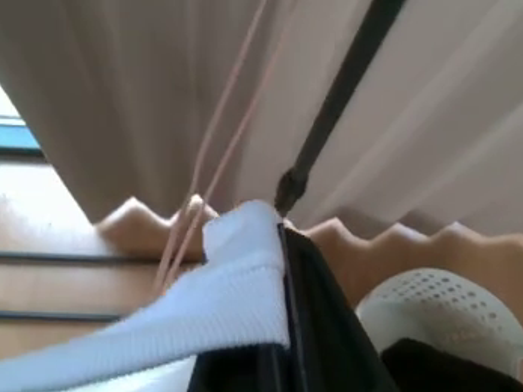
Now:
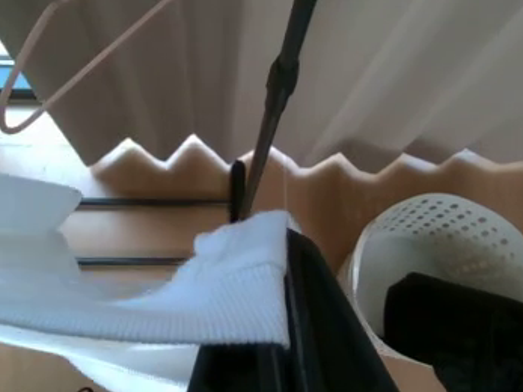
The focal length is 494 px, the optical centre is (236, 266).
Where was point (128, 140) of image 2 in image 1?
[133, 200]
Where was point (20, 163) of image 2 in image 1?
[27, 219]
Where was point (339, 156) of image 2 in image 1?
[336, 220]
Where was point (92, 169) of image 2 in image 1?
[97, 227]
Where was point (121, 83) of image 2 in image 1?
[133, 156]
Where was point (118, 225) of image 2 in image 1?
[120, 282]
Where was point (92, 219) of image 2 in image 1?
[96, 275]
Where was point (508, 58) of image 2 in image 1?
[496, 152]
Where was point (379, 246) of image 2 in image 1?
[373, 311]
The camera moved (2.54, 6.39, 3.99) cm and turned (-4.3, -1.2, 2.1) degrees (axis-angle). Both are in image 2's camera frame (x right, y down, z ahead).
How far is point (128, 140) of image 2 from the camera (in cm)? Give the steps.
Same point in image 1: (133, 200)
Lens distortion: small
Without the rotation = (133, 200) rotated by (4.3, 1.2, -2.1) degrees = (139, 166)
Parallax in y = 166 - 140 = 26 px
Pixels from centre = 166 - 266 = -100 px
Depth = (focal length · move down - pixels from centre · move ahead) / parallax = (494 · 6.39 - (-100) · 3.99) / 26 = (3156.66 - (-399)) / 26 = 3555.66 / 26 = 136.8 cm
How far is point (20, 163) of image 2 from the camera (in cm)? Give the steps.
Same point in image 1: (27, 219)
Lens distortion: small
Without the rotation = (27, 219) rotated by (4.3, 1.2, -2.1) degrees = (35, 189)
Parallax in y = 189 - 163 = 26 px
Pixels from centre = 189 - 266 = -77 px
Depth = (focal length · move down - pixels from centre · move ahead) / parallax = (494 · 6.39 - (-77) · 3.99) / 26 = (3156.66 - (-307.23)) / 26 = 3463.89 / 26 = 133.2 cm
